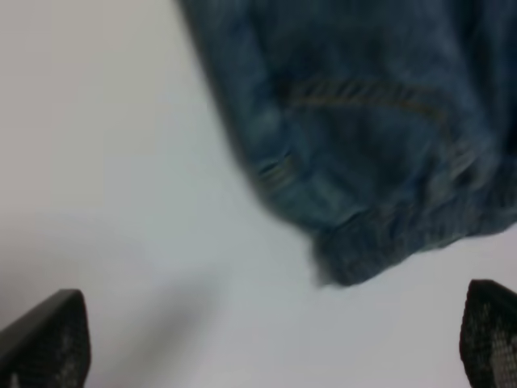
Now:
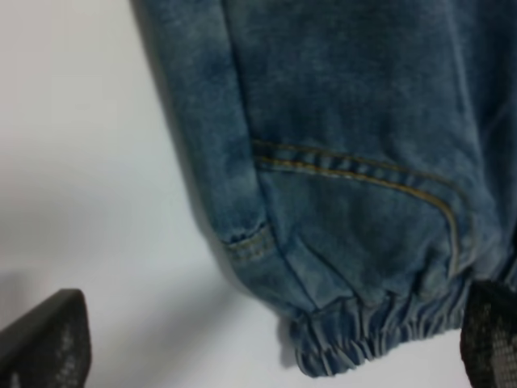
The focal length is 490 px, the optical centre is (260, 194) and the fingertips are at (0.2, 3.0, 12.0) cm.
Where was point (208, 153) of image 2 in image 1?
[239, 97]
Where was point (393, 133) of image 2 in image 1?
[384, 55]
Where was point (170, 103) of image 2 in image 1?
[206, 61]
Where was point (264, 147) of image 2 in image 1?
[282, 87]
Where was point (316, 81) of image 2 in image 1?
[316, 22]
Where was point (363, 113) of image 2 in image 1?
[358, 42]
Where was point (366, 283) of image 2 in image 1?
[378, 196]
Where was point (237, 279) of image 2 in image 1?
[273, 207]
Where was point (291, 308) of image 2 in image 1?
[320, 227]
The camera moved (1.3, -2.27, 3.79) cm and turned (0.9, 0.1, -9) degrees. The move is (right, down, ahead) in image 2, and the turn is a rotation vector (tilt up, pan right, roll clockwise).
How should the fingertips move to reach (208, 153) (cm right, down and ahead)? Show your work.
In image 1: (239, 97)
Lens distortion: small
Without the rotation = (239, 97) rotated by (-0.9, -0.1, 9) degrees = (253, 103)
Parallax in y = 103 - 153 = -50 px
Pixels from centre = 103 - 194 = -91 px
Depth = (focal length * move down - pixels from centre * move ahead) / parallax = (490 * (-2.27) - (-91) * 3.79) / (-50) = (-1112.3 - (-344.89)) / (-50) = -767.41 / (-50) = 15.3 cm
Right of the camera = (x - centre x) * depth / focal length = (208 - 260) * 15.3 / 490 = -1.6 cm
Down from the camera = (y - centre y) * depth / focal length = (153 - 194) * 15.3 / 490 = -1.3 cm
Offset = (right, down, depth) - fingertips = (-1.6, -1.3, 15.3) - (0.2, 3.0, 12.0) = (-1.8, -4.3, 3.3) cm
Would the fingertips close on that exact spot? no
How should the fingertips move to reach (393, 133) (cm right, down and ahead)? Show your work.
In image 1: (384, 55)
Lens distortion: small
Without the rotation = (384, 55) rotated by (-0.9, -0.1, 9) degrees = (402, 84)
Parallax in y = 84 - 133 = -49 px
Pixels from centre = 84 - 194 = -110 px
Depth = (focal length * move down - pixels from centre * move ahead) / parallax = (490 * (-2.27) - (-110) * 3.79) / (-49) = (-1112.3 - (-416.9)) / (-49) = -695.4 / (-49) = 14.2 cm
Right of the camera = (x - centre x) * depth / focal length = (393 - 260) * 14.2 / 490 = 3.9 cm
Down from the camera = (y - centre y) * depth / focal length = (133 - 194) * 14.2 / 490 = -1.8 cm
Offset = (right, down, depth) - fingertips = (3.9, -1.8, 14.2) - (0.2, 3.0, 12.0) = (3.7, -4.8, 2.2) cm
Would the fingertips close on that exact spot? no
